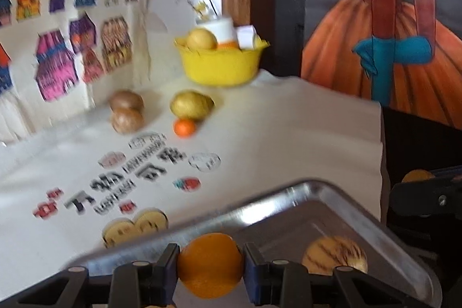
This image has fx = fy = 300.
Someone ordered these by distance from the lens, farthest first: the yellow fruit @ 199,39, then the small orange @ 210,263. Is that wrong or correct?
correct

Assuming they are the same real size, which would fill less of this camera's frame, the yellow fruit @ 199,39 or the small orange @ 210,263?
the yellow fruit

